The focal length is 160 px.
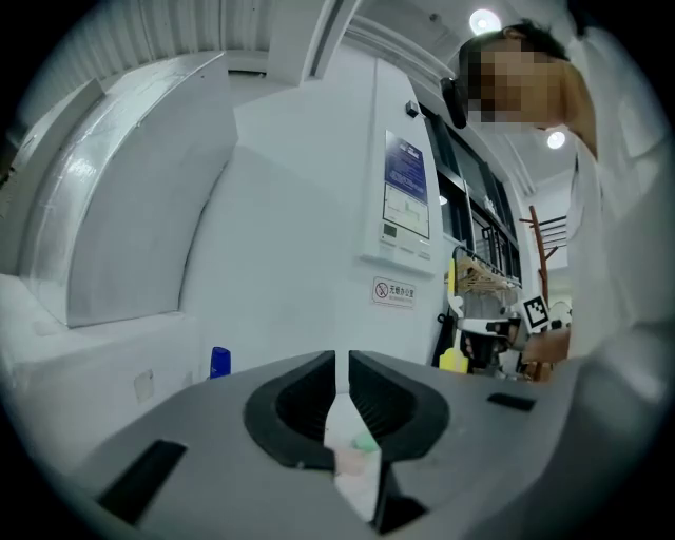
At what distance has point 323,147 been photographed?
650 mm

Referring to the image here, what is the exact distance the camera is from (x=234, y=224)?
47.6 cm

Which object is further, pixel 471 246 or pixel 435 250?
pixel 471 246

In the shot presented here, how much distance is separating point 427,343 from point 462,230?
1.555 metres

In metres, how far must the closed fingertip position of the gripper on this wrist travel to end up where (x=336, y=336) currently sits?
0.497

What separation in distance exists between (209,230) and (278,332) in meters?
0.422

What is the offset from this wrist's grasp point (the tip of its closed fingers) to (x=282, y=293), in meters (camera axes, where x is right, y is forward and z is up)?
(-0.205, 0.405, -0.025)

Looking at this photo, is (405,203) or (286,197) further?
(405,203)

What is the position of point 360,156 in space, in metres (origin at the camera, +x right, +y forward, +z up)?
(0.103, 0.725, 0.599)

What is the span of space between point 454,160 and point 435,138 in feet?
2.283

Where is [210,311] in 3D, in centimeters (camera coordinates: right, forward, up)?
(-41.4, 41.4, -13.1)

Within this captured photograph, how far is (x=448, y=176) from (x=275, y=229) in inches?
75.57

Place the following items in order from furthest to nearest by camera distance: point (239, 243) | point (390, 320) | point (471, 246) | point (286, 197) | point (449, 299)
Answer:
point (471, 246) → point (390, 320) → point (286, 197) → point (239, 243) → point (449, 299)

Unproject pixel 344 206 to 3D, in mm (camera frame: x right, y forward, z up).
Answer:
(16, 648, 275)

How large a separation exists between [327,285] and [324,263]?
83mm

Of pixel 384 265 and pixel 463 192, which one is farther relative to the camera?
pixel 463 192

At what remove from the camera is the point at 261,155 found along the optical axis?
0.534m

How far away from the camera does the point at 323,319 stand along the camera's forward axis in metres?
0.557

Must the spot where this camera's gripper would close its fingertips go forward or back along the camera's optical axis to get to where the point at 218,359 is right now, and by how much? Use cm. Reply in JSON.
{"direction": "forward", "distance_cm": 19.2}

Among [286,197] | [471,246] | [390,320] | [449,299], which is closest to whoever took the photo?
[449,299]

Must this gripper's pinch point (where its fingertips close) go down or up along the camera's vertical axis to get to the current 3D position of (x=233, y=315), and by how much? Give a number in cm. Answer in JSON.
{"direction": "down", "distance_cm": 9.3}

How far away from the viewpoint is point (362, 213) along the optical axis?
67.8 cm

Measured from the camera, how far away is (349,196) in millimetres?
665

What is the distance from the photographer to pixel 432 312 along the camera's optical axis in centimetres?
74.2

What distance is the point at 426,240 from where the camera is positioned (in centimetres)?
74.5

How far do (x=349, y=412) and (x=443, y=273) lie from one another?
0.797 meters

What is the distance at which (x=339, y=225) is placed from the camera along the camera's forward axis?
2.060 feet
